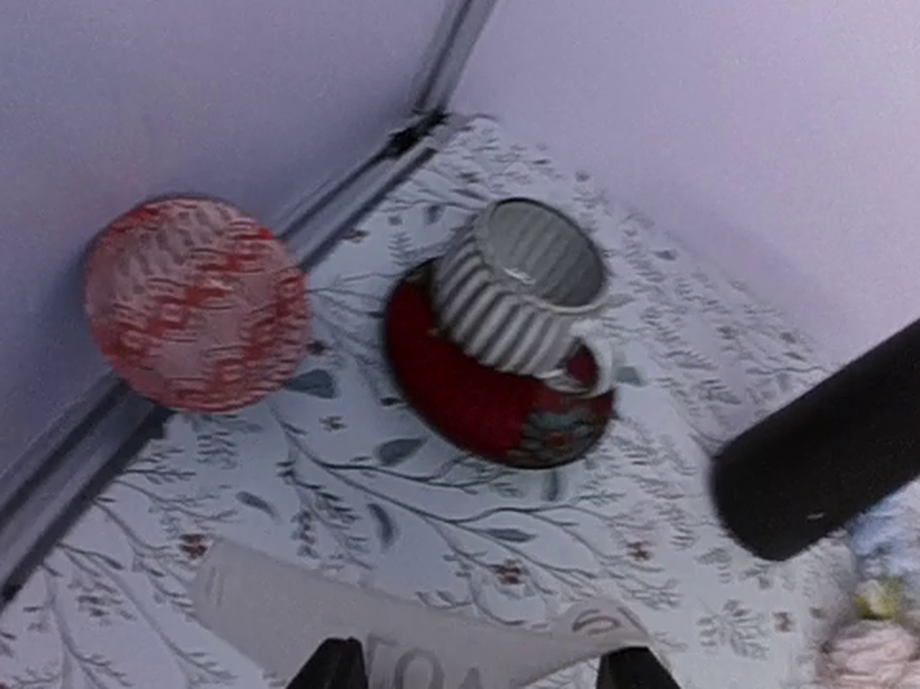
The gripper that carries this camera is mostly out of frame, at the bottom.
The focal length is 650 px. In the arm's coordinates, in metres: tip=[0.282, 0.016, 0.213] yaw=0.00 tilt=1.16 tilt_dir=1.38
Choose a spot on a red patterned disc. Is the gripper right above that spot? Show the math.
Red patterned disc: pixel (195, 302)
Where the gripper would land: (459, 676)
Gap right in the picture ≈ -0.087 m
Gap up in the picture ≈ 0.199 m
Picture right, in the arm's axes = (cos(yaw), sin(yaw)) = (cos(0.00), sin(0.00)) = (1.000, 0.000)
Picture up, in the arm's axes = (-sin(yaw), cos(yaw)) = (0.000, 1.000)
Move = gap right × picture right + gap up × picture up = -0.087 × (1.000, 0.000) + 0.199 × (0.000, 1.000) = (-0.087, 0.199) m
Goal = tip + move = (0.282, 0.016) + (-0.087, 0.199) = (0.195, 0.215) m
Length of the move = √((-0.087)² + 0.199²) = 0.217 m
Lined up (within 0.02 m)? 0.217 ≥ 0.02, so no
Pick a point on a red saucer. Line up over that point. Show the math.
Red saucer: pixel (487, 401)
Where the gripper would land: (459, 676)
Gap right in the picture ≈ 0.088 m
Gap up in the picture ≈ 0.193 m
Picture right, in the arm's axes = (cos(yaw), sin(yaw)) = (cos(0.00), sin(0.00)) = (1.000, 0.000)
Picture up, in the arm's axes = (-sin(yaw), cos(yaw)) = (0.000, 1.000)
Move = gap right × picture right + gap up × picture up = 0.088 × (1.000, 0.000) + 0.193 × (0.000, 1.000) = (0.088, 0.193) m
Goal = tip + move = (0.282, 0.016) + (0.088, 0.193) = (0.370, 0.209) m
Length of the move = √(0.088² + 0.193²) = 0.212 m
Lined up before moving (within 0.02 m)? 0.212 ≥ 0.02, so no
